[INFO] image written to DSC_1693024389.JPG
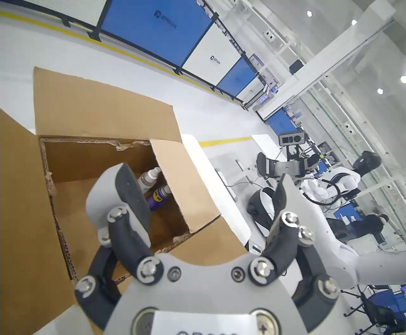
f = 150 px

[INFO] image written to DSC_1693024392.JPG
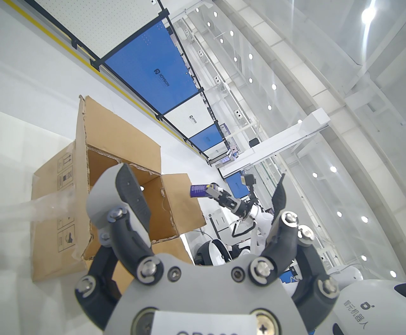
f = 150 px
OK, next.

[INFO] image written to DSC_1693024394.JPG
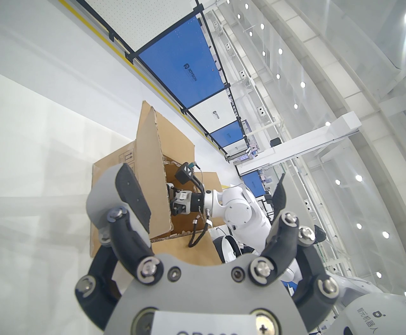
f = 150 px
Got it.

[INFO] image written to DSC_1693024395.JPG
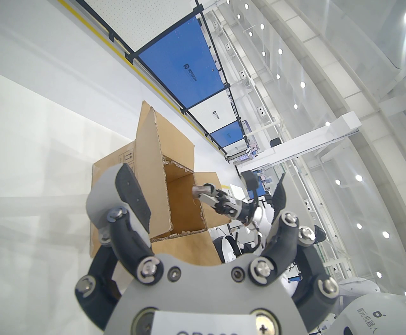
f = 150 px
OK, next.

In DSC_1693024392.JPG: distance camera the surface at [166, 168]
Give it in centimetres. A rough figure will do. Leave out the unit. 257
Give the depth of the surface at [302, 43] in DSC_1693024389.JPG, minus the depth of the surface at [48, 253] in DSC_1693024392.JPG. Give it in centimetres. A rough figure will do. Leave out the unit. 595
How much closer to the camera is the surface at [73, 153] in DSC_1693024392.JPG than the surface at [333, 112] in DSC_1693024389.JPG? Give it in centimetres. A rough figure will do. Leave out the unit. 627
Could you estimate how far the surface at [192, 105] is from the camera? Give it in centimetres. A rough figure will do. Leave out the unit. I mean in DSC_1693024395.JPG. 325
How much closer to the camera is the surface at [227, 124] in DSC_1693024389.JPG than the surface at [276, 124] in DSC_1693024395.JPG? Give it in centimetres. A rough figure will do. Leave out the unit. 477
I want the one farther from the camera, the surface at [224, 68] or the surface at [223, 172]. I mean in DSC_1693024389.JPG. surface at [224, 68]
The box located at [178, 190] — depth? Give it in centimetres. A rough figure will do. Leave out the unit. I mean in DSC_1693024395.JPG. 62
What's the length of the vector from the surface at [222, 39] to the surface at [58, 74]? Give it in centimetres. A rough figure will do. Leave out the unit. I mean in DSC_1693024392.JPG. 1077
